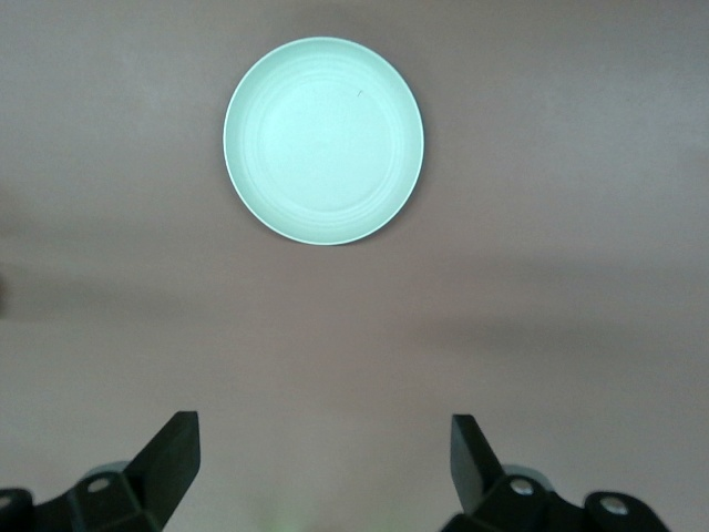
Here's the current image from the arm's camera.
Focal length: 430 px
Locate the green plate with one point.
(325, 139)

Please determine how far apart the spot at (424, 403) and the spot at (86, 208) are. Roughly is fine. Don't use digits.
fifty-one centimetres

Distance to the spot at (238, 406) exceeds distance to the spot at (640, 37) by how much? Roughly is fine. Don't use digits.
thirteen centimetres

